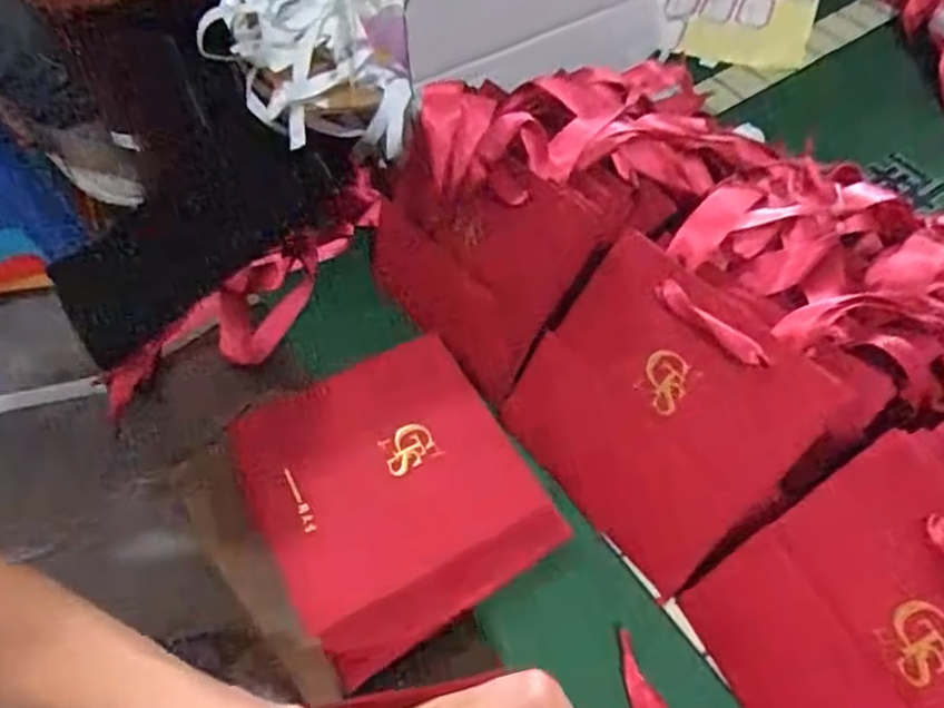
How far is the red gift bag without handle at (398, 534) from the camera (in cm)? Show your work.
Endpoints: (267, 403), (430, 636)
True size ≈ 16.0 cm
Size in pixels = √((430 - 267)² + (636 - 403)²) = 284 px
Focal length ≈ 720 px
Distance from the camera = focal length · true size / size in pixels = 720 · 16.0 / 284 = 40.6 cm
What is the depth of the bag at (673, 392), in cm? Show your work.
Endpoints: (549, 331), (768, 502)
True size ≈ 14.6 cm
Size in pixels = √((768 - 549)² + (502 - 331)²) = 278 px
Distance from the camera = focal length · true size / size in pixels = 720 · 14.6 / 278 = 37.8 cm
